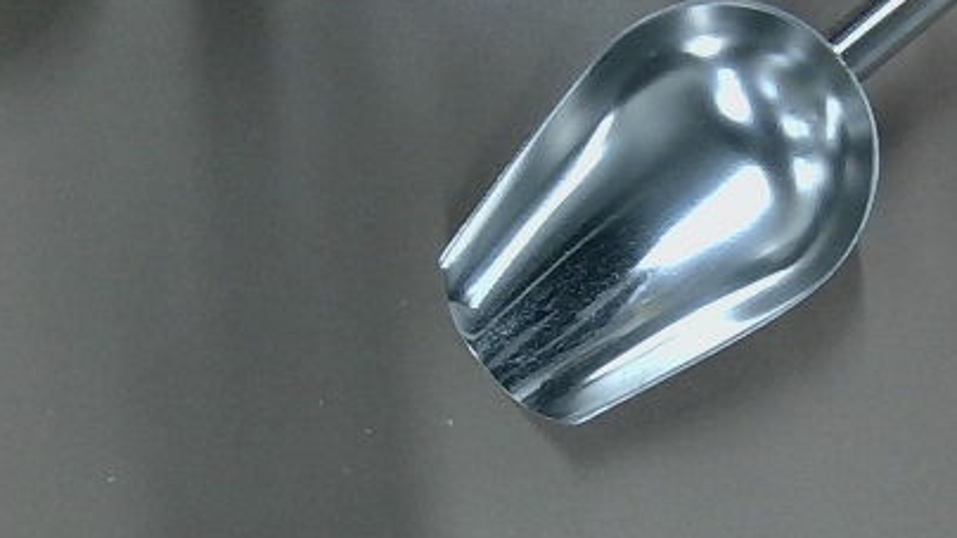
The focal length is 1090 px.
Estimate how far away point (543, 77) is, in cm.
36.6
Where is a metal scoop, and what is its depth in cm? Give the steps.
Location: (695, 188)
Endpoints: (681, 5), (872, 185)
Size in pixels = sqrt((872 - 681)**2 + (185 - 5)**2) = 262 px
Actual size ~ 7.8 cm
Depth = focal length * actual size / size in pixels = 1090 * 7.8 / 262 = 32.5 cm
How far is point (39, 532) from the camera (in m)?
0.364
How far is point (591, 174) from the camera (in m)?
0.339
